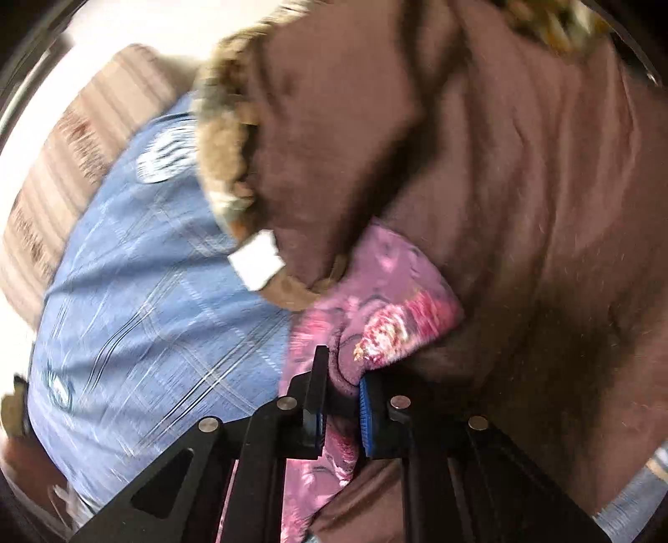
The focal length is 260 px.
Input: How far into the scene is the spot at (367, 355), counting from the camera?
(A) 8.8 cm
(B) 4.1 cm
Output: A
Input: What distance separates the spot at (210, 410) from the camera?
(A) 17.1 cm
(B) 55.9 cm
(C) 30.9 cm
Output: C
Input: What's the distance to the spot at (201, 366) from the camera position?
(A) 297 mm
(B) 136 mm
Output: A
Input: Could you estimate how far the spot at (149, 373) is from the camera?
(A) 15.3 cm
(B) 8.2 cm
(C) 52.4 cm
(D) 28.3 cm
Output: D
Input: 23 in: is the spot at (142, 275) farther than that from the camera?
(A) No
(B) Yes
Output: A
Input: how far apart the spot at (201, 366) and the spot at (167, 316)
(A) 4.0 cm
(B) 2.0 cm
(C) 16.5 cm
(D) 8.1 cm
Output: D
